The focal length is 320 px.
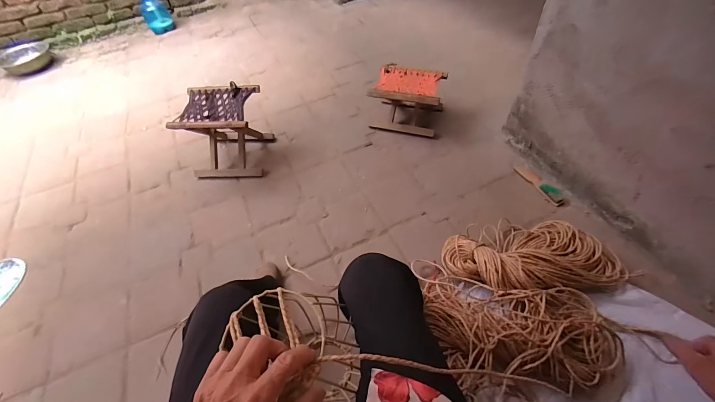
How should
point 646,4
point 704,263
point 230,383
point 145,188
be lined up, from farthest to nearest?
point 145,188, point 704,263, point 646,4, point 230,383

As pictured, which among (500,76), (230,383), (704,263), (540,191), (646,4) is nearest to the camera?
(230,383)

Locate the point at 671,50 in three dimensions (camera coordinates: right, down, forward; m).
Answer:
(0.732, -0.350, 0.737)

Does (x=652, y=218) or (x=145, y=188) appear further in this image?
(x=145, y=188)

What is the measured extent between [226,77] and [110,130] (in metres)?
0.648

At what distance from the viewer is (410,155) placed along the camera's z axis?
129.7 centimetres

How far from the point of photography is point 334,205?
1.176 meters

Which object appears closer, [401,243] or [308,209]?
[401,243]

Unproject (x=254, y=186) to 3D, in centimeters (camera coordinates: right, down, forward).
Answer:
(-40.8, -5.7, 125.0)

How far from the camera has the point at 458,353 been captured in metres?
0.751

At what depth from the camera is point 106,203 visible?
1.253 metres

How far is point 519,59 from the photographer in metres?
1.617

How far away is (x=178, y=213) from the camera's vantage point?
46.55 inches

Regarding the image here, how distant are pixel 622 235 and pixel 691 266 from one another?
7.18 inches

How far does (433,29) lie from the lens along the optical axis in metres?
2.013

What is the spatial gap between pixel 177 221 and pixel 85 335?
1.363 feet

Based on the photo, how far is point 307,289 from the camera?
3.048 feet

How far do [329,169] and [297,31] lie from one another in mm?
1477

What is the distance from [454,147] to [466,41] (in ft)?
3.023

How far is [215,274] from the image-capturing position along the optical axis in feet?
3.319

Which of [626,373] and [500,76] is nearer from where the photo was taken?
[626,373]

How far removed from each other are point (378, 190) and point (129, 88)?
1628mm

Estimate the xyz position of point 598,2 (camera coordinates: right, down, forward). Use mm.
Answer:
(640, -528, 841)
